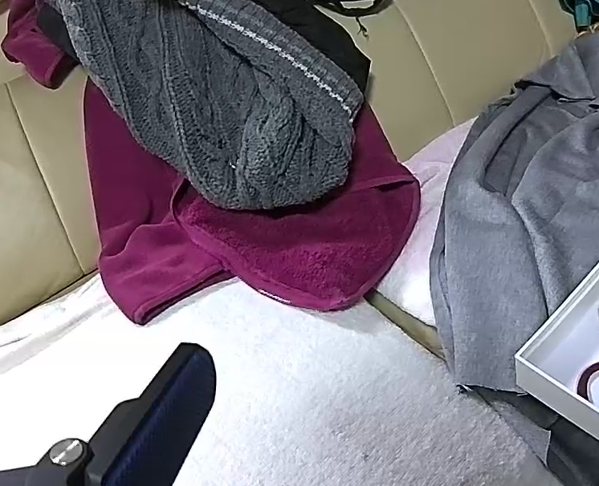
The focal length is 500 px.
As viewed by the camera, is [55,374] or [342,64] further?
[342,64]

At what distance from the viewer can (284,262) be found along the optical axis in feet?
1.565

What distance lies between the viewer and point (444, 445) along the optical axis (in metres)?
0.318

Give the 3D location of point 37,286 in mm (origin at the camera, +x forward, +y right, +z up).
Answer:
(533, -319, -55)

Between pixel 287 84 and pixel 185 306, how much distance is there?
0.782 feet

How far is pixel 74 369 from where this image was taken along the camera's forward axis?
42.4cm

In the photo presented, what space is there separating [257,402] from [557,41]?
689 mm

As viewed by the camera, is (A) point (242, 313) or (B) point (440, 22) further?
(B) point (440, 22)

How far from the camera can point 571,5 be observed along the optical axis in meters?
0.658

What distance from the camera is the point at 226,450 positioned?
33.1cm

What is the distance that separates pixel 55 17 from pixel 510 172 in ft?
1.899

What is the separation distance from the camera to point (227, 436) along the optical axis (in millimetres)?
340

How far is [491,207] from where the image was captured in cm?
43.0

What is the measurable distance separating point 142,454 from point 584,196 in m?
0.481

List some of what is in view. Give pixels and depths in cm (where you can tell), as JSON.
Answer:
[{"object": "white tray", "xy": [578, 317], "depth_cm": 32.8}, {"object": "dark red bangle", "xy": [591, 372]}]

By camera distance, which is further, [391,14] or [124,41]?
[391,14]

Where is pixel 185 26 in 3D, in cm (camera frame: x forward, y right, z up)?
(50.3, -13.6, 23.4)

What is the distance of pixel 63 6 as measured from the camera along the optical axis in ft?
1.555
